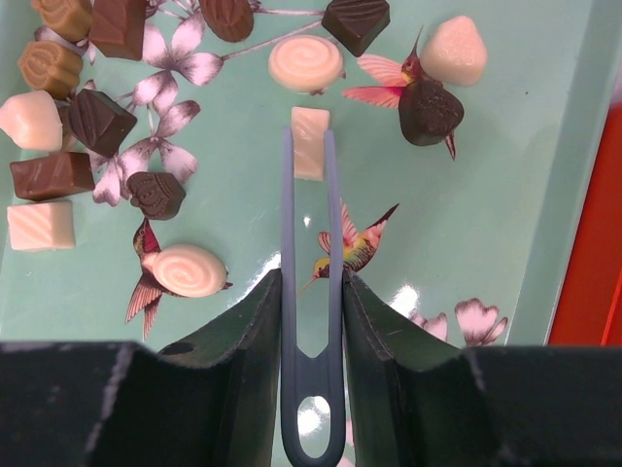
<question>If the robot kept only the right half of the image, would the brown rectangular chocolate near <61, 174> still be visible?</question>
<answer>No</answer>
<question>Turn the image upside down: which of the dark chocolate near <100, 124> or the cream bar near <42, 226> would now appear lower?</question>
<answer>The dark chocolate</answer>
